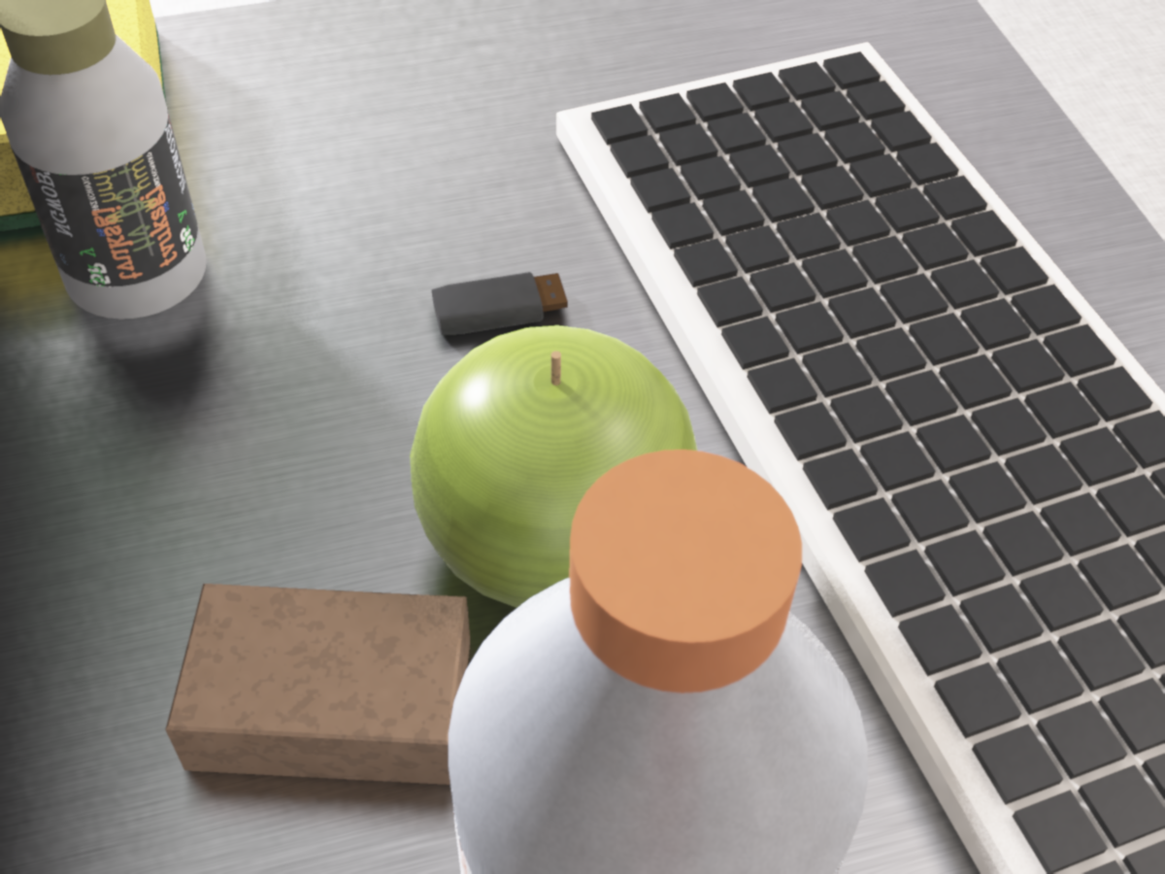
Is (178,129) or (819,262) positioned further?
(178,129)

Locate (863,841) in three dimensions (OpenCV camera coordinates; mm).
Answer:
(71, 102, 347)

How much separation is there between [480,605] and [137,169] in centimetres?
16.7

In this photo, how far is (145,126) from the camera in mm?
408

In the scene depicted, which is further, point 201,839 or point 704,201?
point 704,201

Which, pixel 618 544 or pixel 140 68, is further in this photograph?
pixel 140 68

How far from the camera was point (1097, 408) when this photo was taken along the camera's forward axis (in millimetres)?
419

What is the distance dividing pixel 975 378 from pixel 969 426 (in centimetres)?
2.0

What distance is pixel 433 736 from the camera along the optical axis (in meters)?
0.336

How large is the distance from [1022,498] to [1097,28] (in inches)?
66.86

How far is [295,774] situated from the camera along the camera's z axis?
1.158 ft

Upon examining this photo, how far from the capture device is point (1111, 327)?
1.512 feet

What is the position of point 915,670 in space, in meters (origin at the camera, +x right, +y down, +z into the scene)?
(0.088, 0.062, 0.362)

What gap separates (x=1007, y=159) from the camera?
1.686 feet

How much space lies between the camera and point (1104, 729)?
0.349 metres

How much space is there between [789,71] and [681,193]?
0.271ft

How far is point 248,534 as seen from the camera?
0.401m
